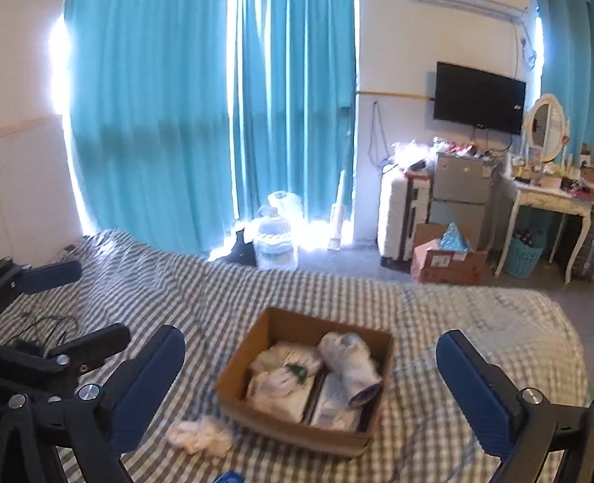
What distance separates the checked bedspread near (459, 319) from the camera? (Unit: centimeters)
58
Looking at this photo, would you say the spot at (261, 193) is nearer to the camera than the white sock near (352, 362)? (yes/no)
No
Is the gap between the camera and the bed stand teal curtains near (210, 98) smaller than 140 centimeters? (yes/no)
No
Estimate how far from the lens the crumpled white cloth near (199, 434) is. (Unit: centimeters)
37
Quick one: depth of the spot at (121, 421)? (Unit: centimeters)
6
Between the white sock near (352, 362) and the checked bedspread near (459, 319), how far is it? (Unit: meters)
0.32
